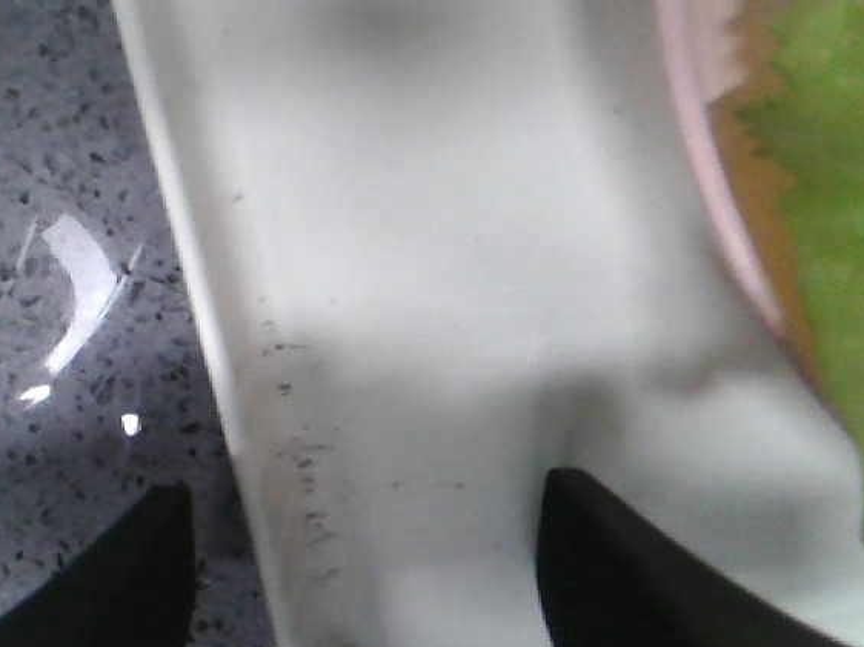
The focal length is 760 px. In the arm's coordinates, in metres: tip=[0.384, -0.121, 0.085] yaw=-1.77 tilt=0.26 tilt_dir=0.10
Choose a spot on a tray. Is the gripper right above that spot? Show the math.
Tray: at (395, 277)
Where the gripper would land: (367, 500)
Gap right in the picture ≈ 0.003 m
Gap up in the picture ≈ 0.038 m
Picture right, in the arm's axes = (cos(yaw), sin(yaw)) = (cos(-1.77), sin(-1.77)) = (-0.198, -0.980)
Picture up, in the arm's axes = (-sin(yaw), cos(yaw)) = (0.980, -0.198)
Move = gap right · picture right + gap up · picture up = 0.003 · (-0.198, -0.980) + 0.038 · (0.980, -0.198) = (0.037, -0.010) m
Goal = tip + move = (0.384, -0.121) + (0.037, -0.010) = (0.421, -0.131) m
Length of the move = √(0.037² + (-0.010)²) = 0.038 m
Lined up (within 0.02 m)? 0.038 ≥ 0.02, so no
